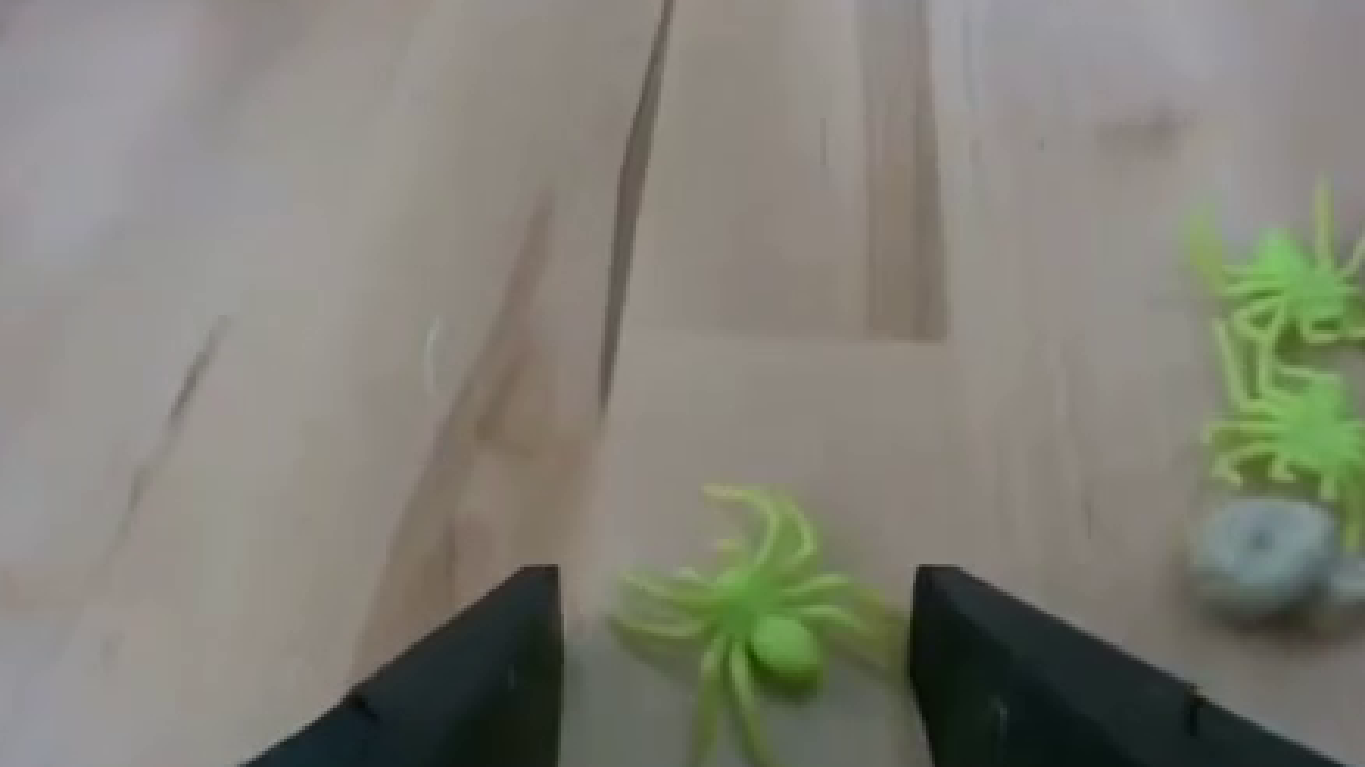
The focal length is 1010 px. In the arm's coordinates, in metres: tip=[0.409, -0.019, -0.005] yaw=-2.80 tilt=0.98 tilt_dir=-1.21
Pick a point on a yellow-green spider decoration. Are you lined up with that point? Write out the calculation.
Yellow-green spider decoration: pixel (743, 625)
Going straight down, the gripper lands at: (743, 620)
Gap right in the image ≈ 0.000 m
Gap up in the image ≈ 0.000 m
Image right, in the arm's axes = (cos(yaw), sin(yaw)) = (cos(-2.80), sin(-2.80)) = (-0.942, -0.335)
Image up, in the arm's axes = (-sin(yaw), cos(yaw)) = (0.335, -0.942)
Move = gap right · image right + gap up · image up = 0.000 · (-0.942, -0.335) + 0.000 · (0.335, -0.942) = (0.000, 0.000) m
Target = tip + move = (0.409, -0.019) + (0.000, 0.000) = (0.409, -0.019) m
Distance to move = √(0.000² + 0.000²) = 0.000 m
Lined up (within 0.02 m)? 0.000 < 0.02, so yes
